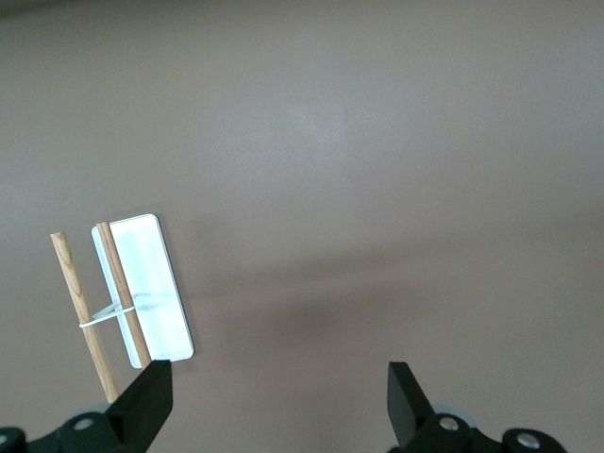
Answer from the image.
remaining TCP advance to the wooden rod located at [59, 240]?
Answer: 280 mm
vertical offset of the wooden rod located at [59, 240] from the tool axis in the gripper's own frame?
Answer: up: 26 mm
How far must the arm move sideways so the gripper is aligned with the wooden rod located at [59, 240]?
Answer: left: 289 mm
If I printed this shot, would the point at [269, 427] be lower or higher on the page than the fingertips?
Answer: lower
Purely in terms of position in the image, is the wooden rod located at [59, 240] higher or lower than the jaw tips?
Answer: higher
